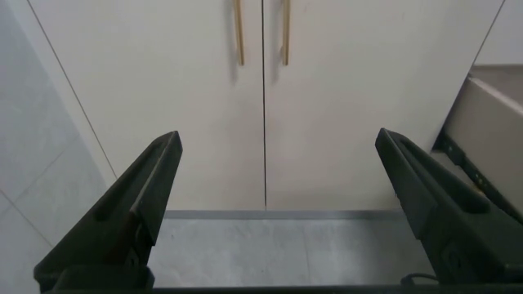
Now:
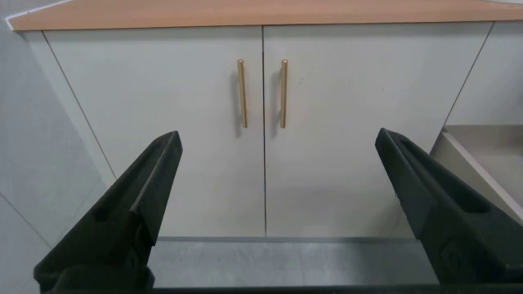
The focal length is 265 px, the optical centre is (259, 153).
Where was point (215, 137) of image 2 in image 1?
[207, 82]
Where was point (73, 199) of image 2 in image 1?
[45, 153]
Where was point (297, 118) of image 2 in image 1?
[301, 56]
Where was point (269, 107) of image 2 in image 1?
[269, 42]
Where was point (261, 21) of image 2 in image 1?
out of view
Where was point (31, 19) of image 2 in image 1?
out of view
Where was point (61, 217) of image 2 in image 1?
[28, 171]
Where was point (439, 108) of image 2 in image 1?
[465, 43]
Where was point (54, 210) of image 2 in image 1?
[19, 161]
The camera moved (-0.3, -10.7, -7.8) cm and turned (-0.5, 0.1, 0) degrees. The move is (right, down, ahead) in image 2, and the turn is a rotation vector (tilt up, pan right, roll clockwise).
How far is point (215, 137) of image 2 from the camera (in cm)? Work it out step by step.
In image 1: (207, 82)
Lens distortion: small
With the camera's turn undone = (207, 82) rotated by (0.5, -0.1, 0) degrees = (206, 79)
Parallax in y = 79 - 137 = -58 px
Pixels from centre = 79 - 153 = -74 px
Depth = (focal length * move down - pixels from centre * move ahead) / parallax = (265 * (-10.7) - (-74) * (-7.8)) / (-58) = (-2835.5 - 577.2) / (-58) = -3412.7 / (-58) = 58.8 cm
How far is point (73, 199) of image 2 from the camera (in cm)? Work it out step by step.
In image 1: (45, 153)
Lens distortion: too large to triangulate
Depth by eye ~ 58.3 cm
